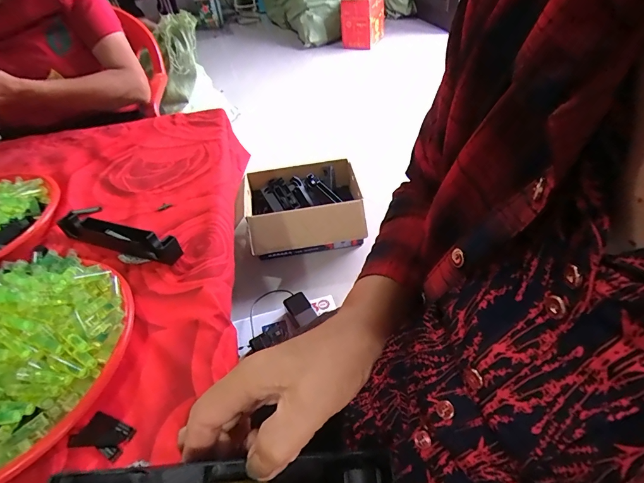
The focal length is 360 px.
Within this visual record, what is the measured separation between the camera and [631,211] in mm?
155

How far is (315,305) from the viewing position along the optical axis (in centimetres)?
89.5

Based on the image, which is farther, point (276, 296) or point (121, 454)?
point (276, 296)

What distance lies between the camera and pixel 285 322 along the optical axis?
851mm

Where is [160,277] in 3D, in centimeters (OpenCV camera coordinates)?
(-20.0, 4.5, 44.7)

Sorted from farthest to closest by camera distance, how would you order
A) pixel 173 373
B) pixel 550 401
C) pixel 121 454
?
1. pixel 173 373
2. pixel 121 454
3. pixel 550 401

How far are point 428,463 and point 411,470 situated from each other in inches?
0.91

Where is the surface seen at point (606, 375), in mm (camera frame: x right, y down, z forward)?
(132, 62, 168)

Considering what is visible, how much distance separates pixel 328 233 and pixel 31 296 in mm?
761

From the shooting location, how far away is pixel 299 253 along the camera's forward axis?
3.857 ft

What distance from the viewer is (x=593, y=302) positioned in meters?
0.17

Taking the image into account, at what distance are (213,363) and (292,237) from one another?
0.69m

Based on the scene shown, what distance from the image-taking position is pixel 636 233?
0.15 metres

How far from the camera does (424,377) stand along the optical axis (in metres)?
0.27

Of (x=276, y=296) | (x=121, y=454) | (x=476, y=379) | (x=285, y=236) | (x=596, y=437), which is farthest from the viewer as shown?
(x=285, y=236)

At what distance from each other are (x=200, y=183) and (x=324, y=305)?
1.473 ft

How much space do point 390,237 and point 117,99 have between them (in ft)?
2.52

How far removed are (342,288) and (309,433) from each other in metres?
0.89

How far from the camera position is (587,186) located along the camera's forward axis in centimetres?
16.1

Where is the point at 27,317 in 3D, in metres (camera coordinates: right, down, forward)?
(-0.283, 0.073, 0.347)

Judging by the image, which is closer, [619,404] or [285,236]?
[619,404]

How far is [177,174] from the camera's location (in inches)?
24.10

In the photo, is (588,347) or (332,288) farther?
(332,288)
